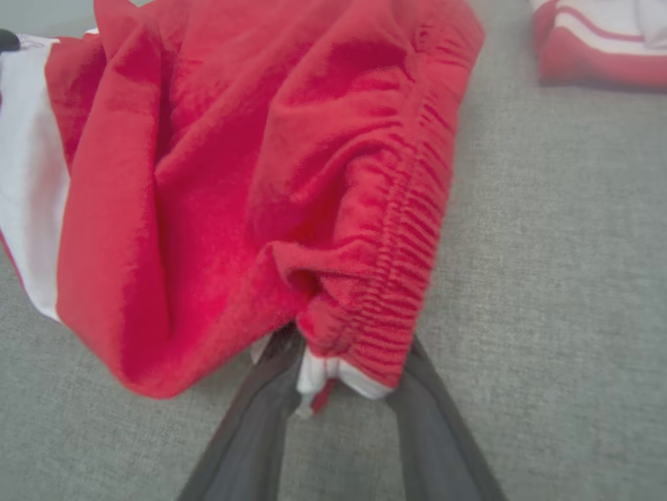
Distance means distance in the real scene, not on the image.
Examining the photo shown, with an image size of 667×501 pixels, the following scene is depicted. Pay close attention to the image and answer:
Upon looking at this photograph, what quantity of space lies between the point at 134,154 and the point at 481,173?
11.9 cm

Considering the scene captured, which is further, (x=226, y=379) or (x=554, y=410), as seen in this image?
(x=226, y=379)

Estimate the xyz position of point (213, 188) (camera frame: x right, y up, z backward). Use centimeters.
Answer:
(-4.0, 2.1, -11.6)

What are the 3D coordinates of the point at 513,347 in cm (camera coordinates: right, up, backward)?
(4.8, -2.6, -8.8)

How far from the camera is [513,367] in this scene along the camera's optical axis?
85 mm

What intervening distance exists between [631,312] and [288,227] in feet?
0.302

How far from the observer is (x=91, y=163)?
4.54 inches

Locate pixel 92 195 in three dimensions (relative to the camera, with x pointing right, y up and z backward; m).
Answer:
(-0.079, 0.018, -0.113)

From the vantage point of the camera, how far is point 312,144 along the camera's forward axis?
0.088 meters

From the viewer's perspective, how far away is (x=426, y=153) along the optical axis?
0.282 ft

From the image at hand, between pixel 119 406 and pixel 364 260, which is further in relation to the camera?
pixel 119 406

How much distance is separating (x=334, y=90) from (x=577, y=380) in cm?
9.6

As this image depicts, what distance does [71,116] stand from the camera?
13.9cm

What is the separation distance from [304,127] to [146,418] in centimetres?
10.8

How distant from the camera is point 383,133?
86 mm

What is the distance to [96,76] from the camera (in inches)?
5.63

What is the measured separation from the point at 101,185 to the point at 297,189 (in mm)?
71

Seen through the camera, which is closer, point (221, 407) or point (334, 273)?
point (334, 273)

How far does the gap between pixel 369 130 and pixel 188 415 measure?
10.3cm

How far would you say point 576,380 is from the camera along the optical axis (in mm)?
79

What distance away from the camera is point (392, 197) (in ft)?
0.271
